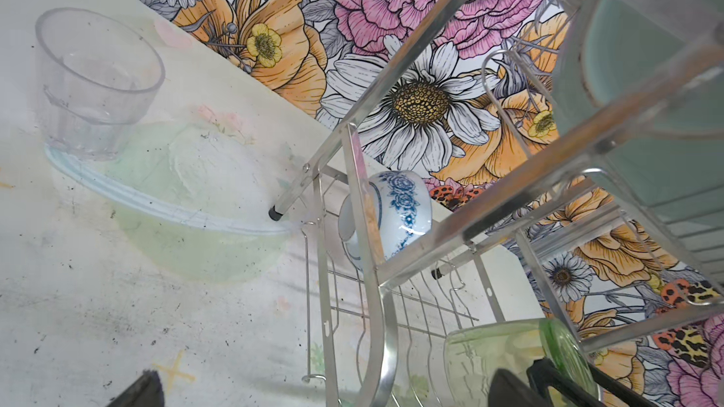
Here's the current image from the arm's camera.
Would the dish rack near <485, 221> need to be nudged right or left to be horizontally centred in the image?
left
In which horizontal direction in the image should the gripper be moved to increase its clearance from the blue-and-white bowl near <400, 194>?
left
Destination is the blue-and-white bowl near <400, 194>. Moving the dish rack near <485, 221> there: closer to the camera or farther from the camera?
farther
